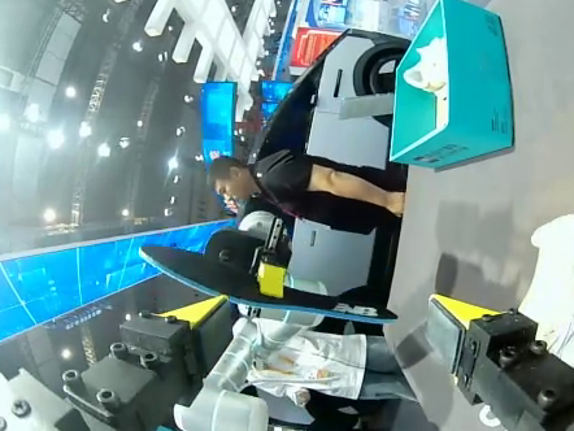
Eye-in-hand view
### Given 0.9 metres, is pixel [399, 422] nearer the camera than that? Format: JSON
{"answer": false}

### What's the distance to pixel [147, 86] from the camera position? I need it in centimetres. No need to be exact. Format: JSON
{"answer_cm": 468}

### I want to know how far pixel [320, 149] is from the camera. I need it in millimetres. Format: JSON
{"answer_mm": 2609}

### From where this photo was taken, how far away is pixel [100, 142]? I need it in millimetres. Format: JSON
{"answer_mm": 4025}

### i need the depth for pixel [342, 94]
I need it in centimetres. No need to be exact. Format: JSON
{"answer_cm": 255}

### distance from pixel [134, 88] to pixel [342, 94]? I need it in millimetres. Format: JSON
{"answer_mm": 4204}

